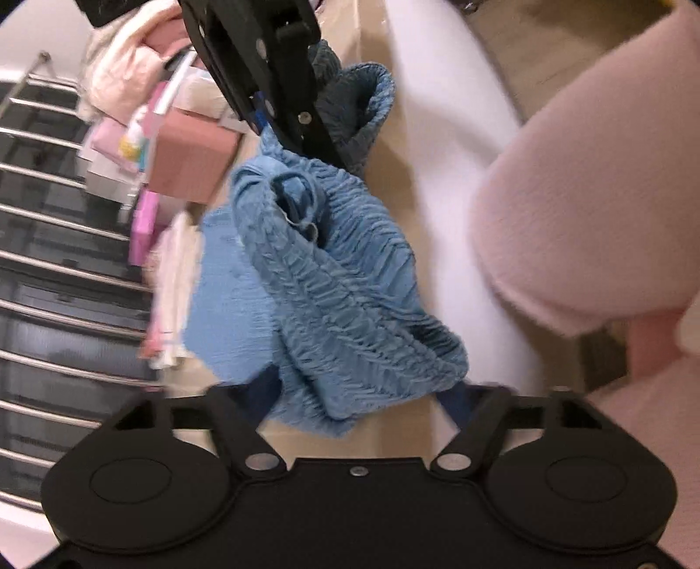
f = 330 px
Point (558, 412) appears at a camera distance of 0.069 m.
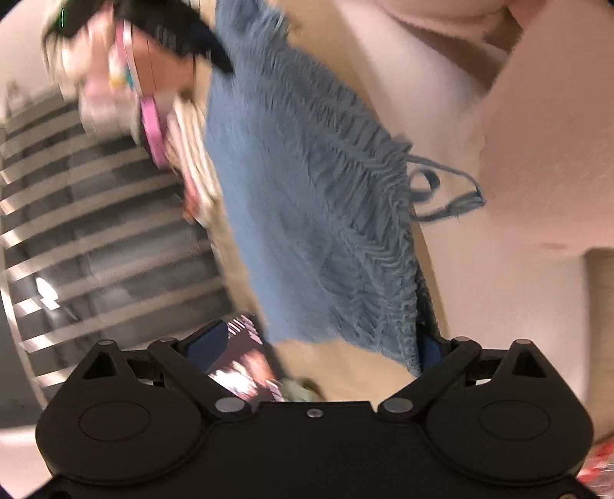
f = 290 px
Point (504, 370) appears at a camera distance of 0.062 m.
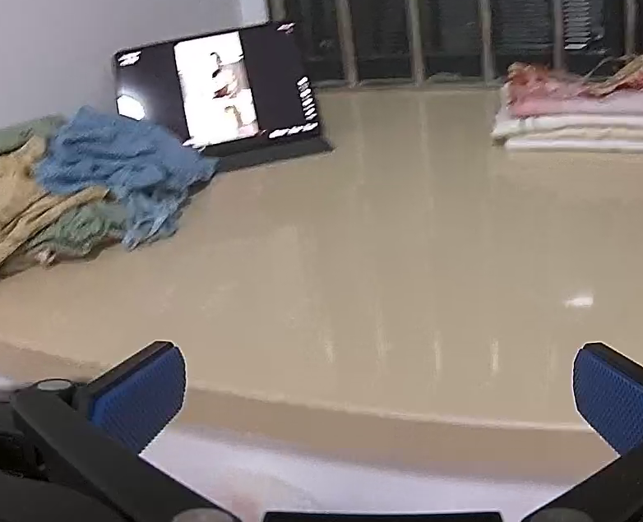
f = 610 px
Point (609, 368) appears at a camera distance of 0.108 m.
